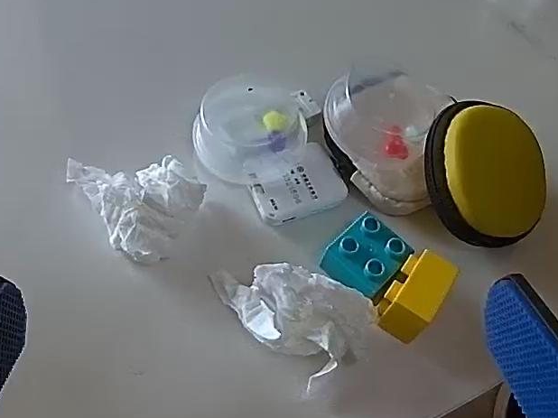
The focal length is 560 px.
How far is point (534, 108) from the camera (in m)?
0.345
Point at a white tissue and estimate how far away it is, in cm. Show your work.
Location: (296, 311)
Edges: (263, 344), (319, 273)
Span in the image = √((319 − 263)² + (344 − 273)²) = 90 px
Actual span ≈ 3.8 cm
Distance = focal length × actual span ÷ span in the image = 560 × 3.8 ÷ 90 = 23.6 cm
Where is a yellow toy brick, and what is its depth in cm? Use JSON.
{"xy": [412, 302], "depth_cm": 22.3}
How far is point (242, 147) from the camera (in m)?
0.278
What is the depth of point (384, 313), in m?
0.237
